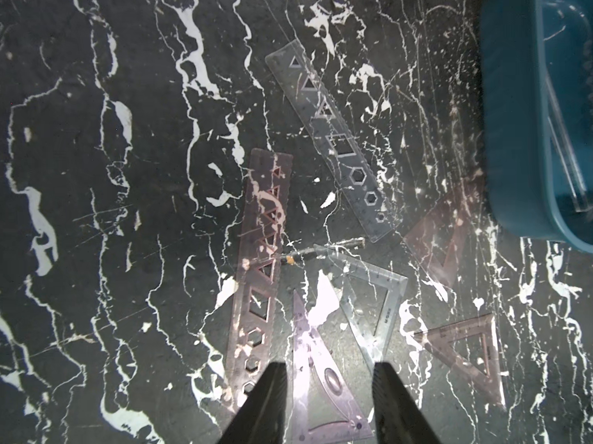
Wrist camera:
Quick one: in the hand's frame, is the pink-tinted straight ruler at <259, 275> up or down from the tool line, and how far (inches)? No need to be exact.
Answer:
1 inch down.
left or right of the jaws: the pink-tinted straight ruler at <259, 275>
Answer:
Left.
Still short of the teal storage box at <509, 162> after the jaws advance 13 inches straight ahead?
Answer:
No.
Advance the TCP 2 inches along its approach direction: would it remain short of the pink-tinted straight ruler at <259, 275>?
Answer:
Yes.
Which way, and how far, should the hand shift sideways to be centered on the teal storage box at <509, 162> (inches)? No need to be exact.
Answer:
6 inches to the right.
